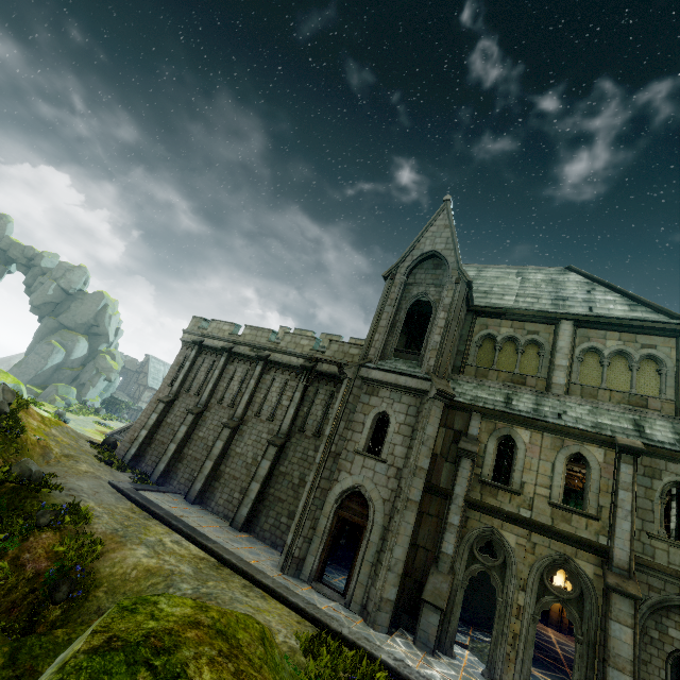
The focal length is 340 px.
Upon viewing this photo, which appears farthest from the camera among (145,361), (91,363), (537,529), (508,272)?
(145,361)

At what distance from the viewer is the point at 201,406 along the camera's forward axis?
2161cm

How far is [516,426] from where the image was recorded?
13398 millimetres

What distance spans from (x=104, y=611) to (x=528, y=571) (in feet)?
41.5

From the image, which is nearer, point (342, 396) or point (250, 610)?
point (250, 610)

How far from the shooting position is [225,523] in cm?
1675

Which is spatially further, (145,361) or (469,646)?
(145,361)

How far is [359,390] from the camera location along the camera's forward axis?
15617 millimetres

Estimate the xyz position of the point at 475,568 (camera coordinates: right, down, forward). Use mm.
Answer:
(4781, 8081, 12000)

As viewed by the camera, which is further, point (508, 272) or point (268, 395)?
point (508, 272)

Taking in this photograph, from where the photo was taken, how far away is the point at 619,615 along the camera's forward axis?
381 inches

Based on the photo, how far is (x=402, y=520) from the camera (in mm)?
12352

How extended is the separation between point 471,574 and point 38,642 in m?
12.0

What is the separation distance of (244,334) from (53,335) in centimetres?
5101

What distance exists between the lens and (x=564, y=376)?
14.6 meters

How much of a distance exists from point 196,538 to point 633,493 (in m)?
15.4

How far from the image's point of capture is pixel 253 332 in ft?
75.1

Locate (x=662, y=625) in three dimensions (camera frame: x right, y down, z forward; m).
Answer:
(9.39, 8.31, 9.90)

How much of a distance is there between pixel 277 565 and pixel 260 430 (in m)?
7.29

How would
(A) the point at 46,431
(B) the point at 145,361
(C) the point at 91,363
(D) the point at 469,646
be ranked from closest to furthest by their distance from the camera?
1. (D) the point at 469,646
2. (A) the point at 46,431
3. (C) the point at 91,363
4. (B) the point at 145,361

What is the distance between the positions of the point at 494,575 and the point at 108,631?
13.2 m

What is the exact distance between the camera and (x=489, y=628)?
1420 centimetres

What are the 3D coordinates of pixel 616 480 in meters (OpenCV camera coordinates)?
(9.17, 4.66, 11.27)
